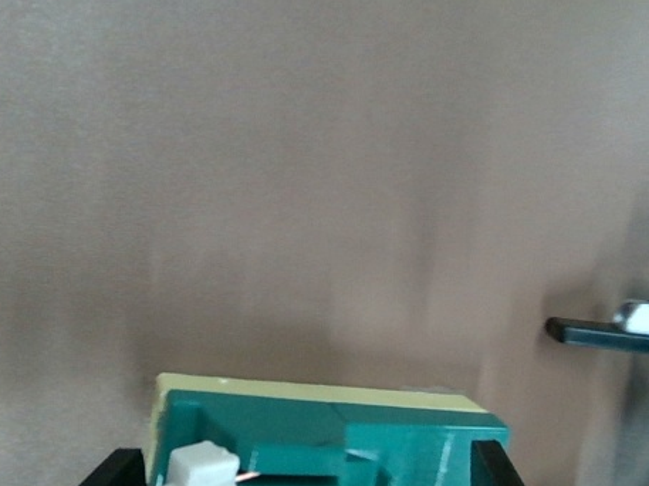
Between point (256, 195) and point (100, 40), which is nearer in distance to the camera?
point (100, 40)

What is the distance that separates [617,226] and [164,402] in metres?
0.201

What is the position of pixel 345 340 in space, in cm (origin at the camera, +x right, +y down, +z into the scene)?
(0.8, 3.5, 19.7)

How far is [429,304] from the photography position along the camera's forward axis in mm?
208

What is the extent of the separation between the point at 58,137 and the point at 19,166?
13mm

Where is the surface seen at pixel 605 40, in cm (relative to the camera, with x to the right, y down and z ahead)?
(11.7, -8.4, 22.4)

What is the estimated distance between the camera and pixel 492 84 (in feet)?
0.679

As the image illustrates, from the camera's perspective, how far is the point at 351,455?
165 mm

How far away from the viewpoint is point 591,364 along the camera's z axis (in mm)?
243

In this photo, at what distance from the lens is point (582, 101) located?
0.224 meters

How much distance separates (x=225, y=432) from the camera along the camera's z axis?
0.144m

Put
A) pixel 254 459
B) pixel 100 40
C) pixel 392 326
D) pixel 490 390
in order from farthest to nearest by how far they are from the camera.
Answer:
pixel 490 390 > pixel 392 326 > pixel 100 40 > pixel 254 459

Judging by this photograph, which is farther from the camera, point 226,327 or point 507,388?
point 507,388

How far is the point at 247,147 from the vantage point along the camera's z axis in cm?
17.7

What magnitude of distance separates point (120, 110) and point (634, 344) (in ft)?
0.663

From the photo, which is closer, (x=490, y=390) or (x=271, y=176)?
(x=271, y=176)

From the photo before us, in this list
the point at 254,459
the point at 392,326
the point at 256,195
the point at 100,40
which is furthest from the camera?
the point at 392,326

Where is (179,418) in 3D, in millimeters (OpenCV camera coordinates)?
(-40, 49, 153)

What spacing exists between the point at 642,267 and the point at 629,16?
11.1 cm

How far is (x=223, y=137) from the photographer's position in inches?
6.84

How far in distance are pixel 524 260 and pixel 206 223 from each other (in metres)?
0.129

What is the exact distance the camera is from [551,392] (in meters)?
0.236

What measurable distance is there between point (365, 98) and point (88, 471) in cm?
14.9
